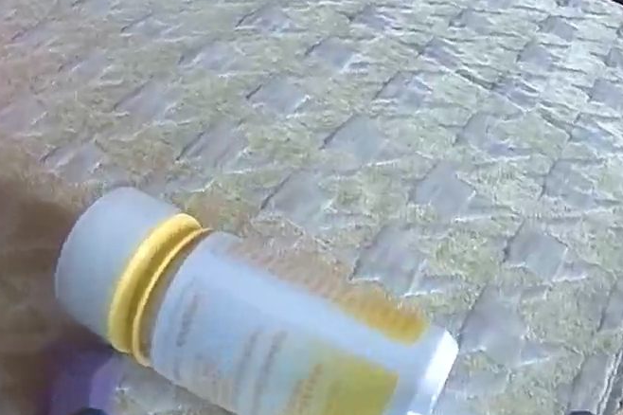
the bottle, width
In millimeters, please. 43 mm
